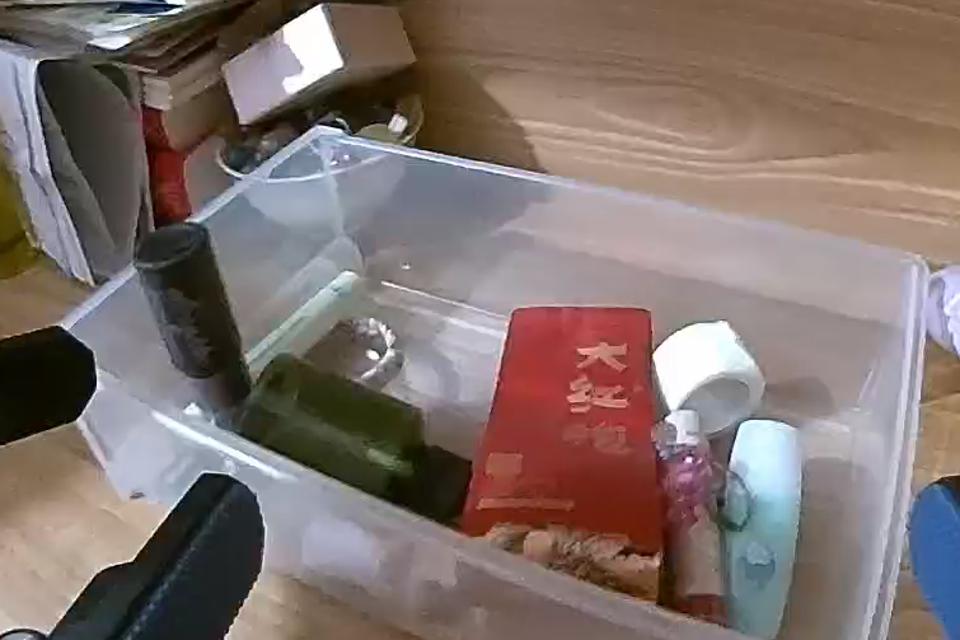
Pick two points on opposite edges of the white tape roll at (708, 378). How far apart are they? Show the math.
Actual size ≈ 3.5 cm
Opposite edges: (660, 394), (756, 362)
Size in pixels = √((756 − 660)² + (394 − 362)²) = 101 px
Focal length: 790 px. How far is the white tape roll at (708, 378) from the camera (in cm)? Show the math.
Distance = focal length × actual size / size in pixels = 790 × 3.5 / 101 = 27.4 cm
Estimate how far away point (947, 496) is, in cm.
9.9
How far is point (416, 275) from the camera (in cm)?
35.4
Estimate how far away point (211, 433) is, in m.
0.192
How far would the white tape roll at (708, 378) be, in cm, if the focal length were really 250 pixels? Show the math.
Distance = focal length × actual size / size in pixels = 250 × 3.5 / 101 = 8.7 cm
